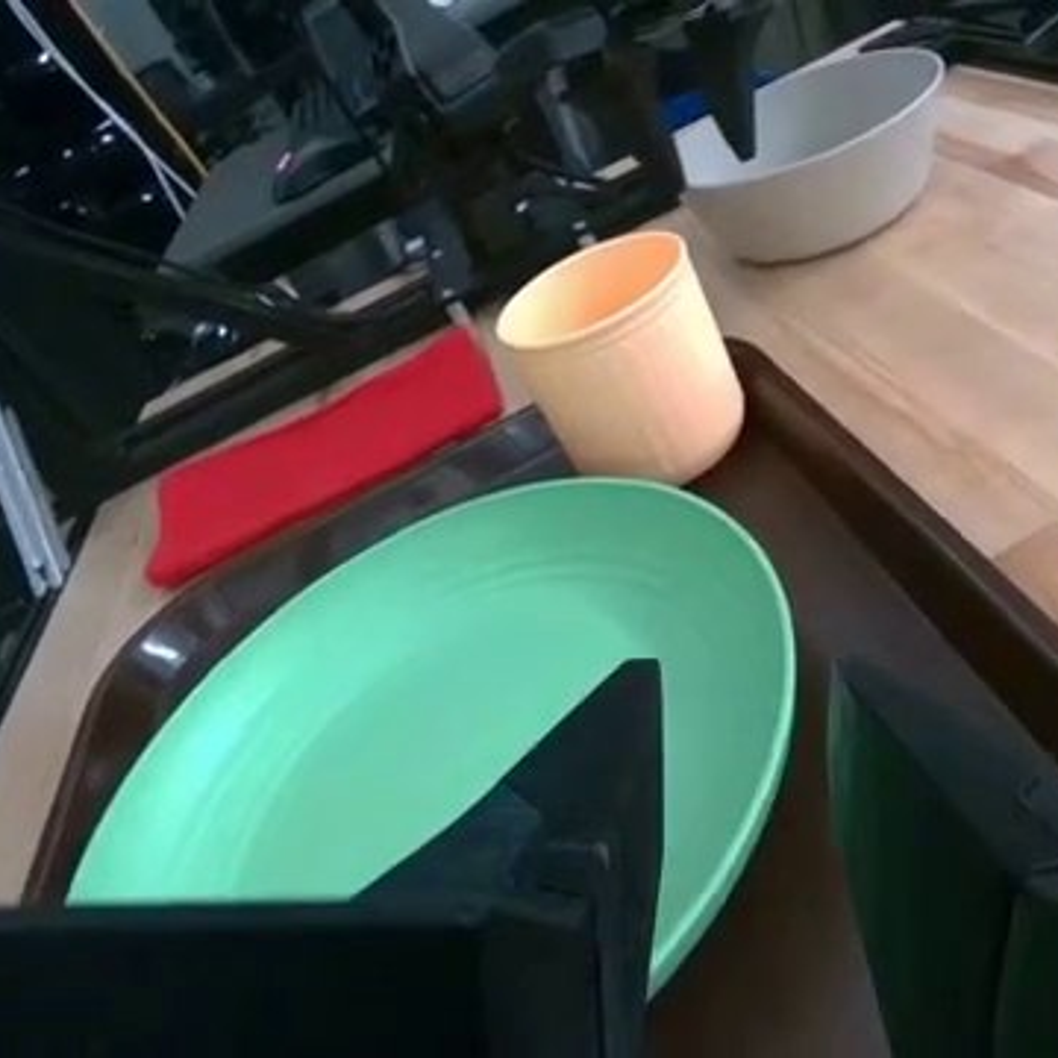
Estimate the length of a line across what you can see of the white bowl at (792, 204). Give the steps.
True size ≈ 14.1 cm
Edges: (696, 212), (939, 108)
Size in the image = √((939 - 696)² + (212 - 108)²) = 264 px
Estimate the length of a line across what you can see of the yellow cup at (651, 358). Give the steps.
True size ≈ 7.9 cm
Edges: (539, 402), (717, 333)
Size in the image = √((717 - 539)² + (402 - 333)²) = 191 px
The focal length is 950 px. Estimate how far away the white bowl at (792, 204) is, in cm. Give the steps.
Distance from the camera = focal length × true size / size in the image = 950 × 14.1 / 264 = 50.7 cm
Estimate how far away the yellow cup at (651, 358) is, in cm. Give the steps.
Distance from the camera = focal length × true size / size in the image = 950 × 7.9 / 191 = 39.3 cm
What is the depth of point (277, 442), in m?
0.64
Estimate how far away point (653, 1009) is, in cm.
24.5
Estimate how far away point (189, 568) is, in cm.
54.8
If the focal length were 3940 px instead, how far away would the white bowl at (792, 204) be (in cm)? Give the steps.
Distance from the camera = focal length × true size / size in the image = 3940 × 14.1 / 264 = 210.4 cm
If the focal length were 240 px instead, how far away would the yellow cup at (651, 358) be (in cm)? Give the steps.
Distance from the camera = focal length × true size / size in the image = 240 × 7.9 / 191 = 9.9 cm
